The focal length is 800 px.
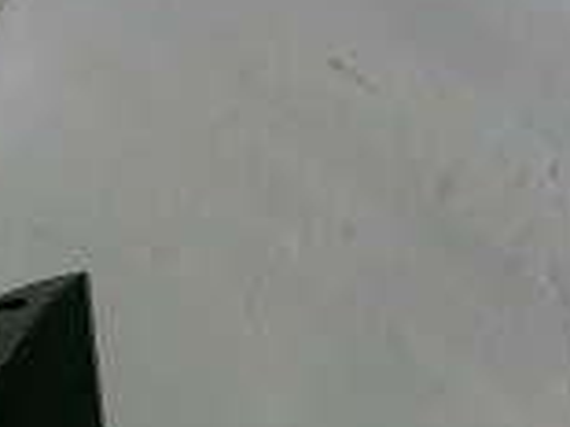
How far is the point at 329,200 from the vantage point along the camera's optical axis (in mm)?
217

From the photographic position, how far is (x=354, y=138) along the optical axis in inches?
8.55

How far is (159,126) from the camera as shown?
221mm

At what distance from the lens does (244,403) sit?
217 mm

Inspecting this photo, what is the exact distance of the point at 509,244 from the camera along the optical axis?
0.700 feet

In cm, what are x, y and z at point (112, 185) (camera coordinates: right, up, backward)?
(-4.7, 0.7, -22.1)

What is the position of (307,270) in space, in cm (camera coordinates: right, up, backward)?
(0.6, -1.6, -21.7)

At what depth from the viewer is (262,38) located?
0.220 metres

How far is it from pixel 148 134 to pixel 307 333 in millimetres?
69

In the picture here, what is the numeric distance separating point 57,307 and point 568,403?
0.527ft

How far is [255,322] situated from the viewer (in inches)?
8.55

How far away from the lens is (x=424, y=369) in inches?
8.41

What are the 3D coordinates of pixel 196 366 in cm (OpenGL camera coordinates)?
(-2.4, -4.2, -21.8)

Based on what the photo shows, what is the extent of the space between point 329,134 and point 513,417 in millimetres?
91

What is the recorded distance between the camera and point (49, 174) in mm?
222

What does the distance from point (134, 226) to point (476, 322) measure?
9.6cm

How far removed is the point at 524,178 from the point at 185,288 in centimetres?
9.6

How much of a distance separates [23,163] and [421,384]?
124 mm
